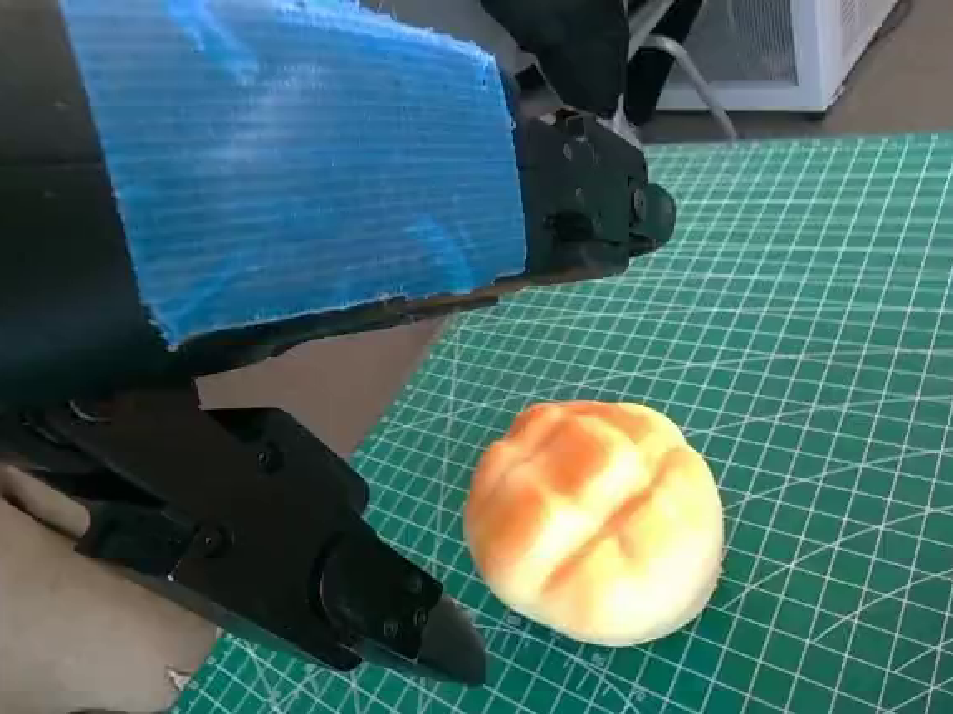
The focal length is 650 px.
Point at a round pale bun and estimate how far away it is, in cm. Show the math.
Location: (593, 520)
Edge pixels: (464, 523), (723, 523)
Size in pixels = 723 − 464 = 259 px
Physical size ≈ 7.4 cm
Distance = focal length × physical size / size in pixels = 650 × 7.4 / 259 = 18.6 cm
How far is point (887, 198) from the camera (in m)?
0.269
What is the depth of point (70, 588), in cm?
54.6
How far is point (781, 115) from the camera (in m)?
1.592
